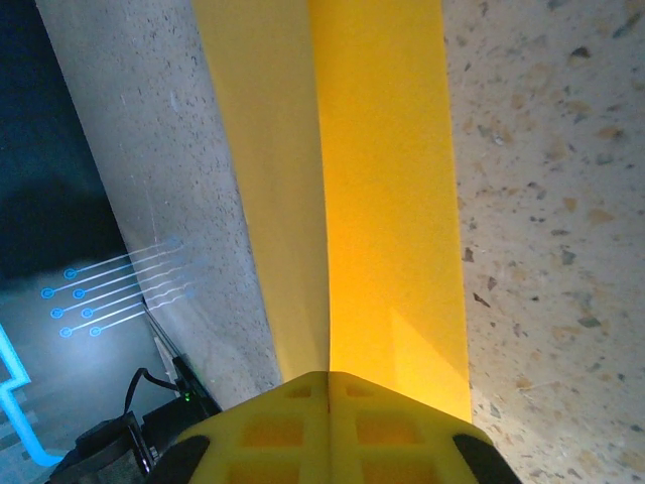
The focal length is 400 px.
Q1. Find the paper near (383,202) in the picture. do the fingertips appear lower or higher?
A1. lower

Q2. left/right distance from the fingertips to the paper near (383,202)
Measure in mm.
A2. right by 13mm

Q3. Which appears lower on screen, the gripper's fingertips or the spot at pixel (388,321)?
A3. the gripper's fingertips

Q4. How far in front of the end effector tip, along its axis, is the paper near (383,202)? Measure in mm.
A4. 23mm

